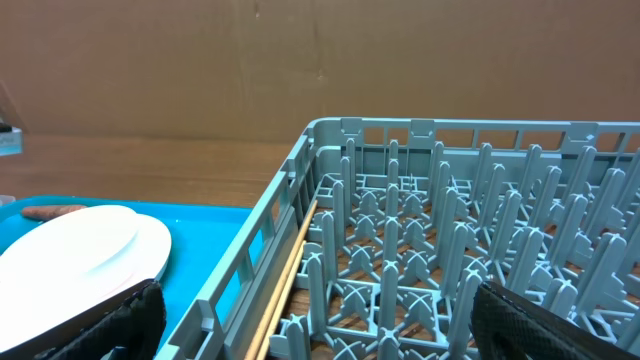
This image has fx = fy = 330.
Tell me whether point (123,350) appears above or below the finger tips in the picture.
below
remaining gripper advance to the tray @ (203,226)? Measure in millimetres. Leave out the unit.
282
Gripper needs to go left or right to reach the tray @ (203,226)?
left
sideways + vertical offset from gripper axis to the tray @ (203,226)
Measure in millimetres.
left: 149 and down: 159
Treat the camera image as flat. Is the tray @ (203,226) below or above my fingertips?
above
